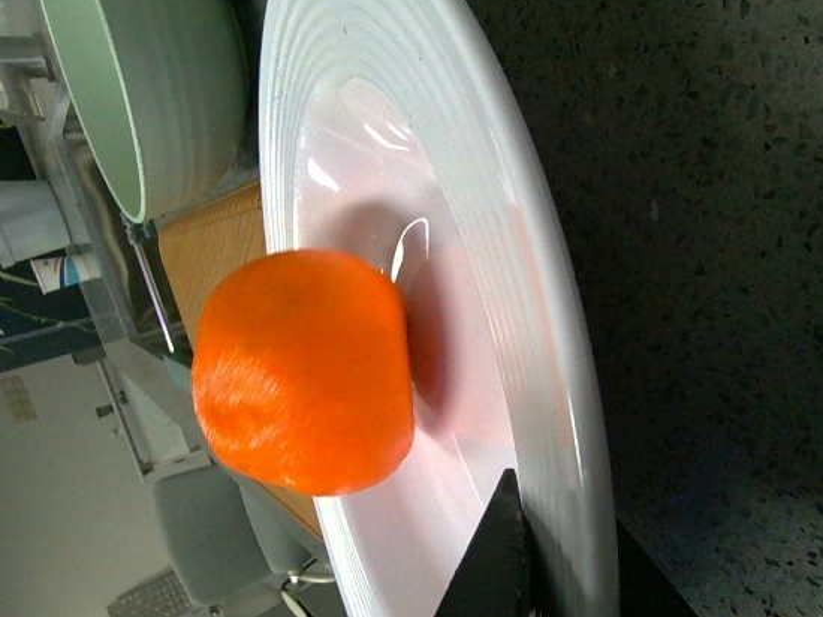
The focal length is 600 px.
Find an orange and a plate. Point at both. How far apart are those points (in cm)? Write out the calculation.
Orange: at (301, 361), depth ≈ 14.6 cm
Plate: at (397, 154), depth ≈ 15.0 cm
Gap across the image ≈ 5.7 cm
Depth gap = 15.0 - 14.6 = 0.4 cm
Total distance = sqrt(gap across the image^2 + depth gap^2) = sqrt(5.7^2 + 0.4^2) = 5.7 cm
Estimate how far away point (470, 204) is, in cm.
8.2
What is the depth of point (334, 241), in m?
0.198
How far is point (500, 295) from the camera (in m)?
0.079
